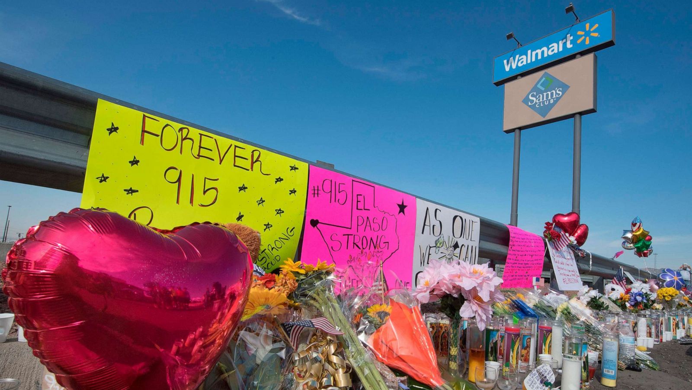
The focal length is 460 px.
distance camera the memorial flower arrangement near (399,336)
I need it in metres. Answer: Along the camera's viewing axis, the memorial flower arrangement near (399,336) is 1.58 metres out.
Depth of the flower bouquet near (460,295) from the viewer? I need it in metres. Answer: The range from the camera to the flower bouquet near (460,295) is 1.81 metres.
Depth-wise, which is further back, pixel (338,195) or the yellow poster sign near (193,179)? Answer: Measured from the camera, the farther of pixel (338,195) and the yellow poster sign near (193,179) is pixel (338,195).
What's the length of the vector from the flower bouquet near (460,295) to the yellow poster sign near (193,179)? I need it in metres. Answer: The straight-line distance between the flower bouquet near (460,295) and the yellow poster sign near (193,179) is 1.10 metres.
